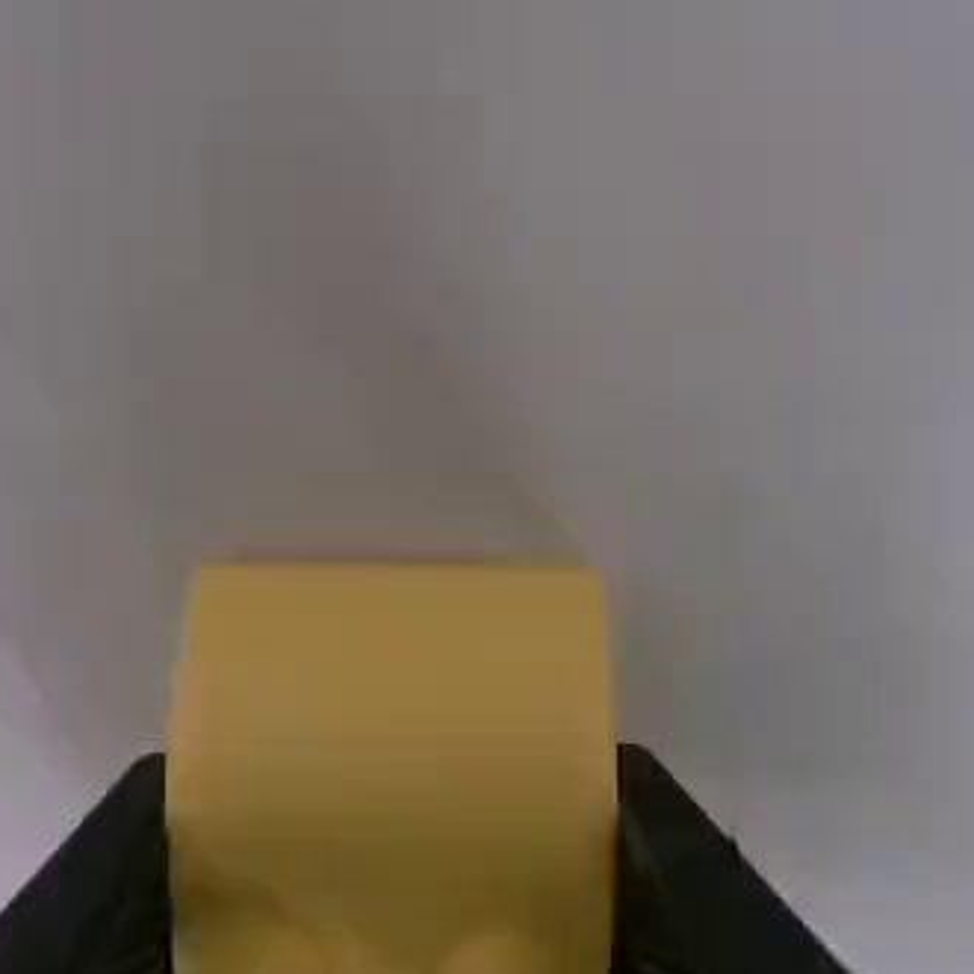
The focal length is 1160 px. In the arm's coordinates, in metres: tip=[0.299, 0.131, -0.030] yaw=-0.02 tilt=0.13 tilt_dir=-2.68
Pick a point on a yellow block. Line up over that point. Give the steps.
Yellow block: at (391, 765)
Going straight down, the gripper lands at: (401, 815)
Offset right in the picture ≈ 0.001 m
Offset up in the picture ≈ 0.016 m
Picture right, in the arm's axes = (cos(yaw), sin(yaw)) = (cos(-0.02), sin(-0.02)) = (1.000, -0.020)
Picture up, in the arm's axes = (-sin(yaw), cos(yaw)) = (0.020, 1.000)
Move = offset right · picture right + offset up · picture up = 0.001 · (1.000, -0.020) + 0.016 · (0.020, 1.000) = (0.001, 0.016) m
Target = tip + move = (0.299, 0.131) + (0.001, 0.016) = (0.300, 0.147) m
Length of the move = √(0.001² + 0.016²) = 0.016 m
Lined up before the move (within 0.02 m)? 0.016 < 0.02, so yes
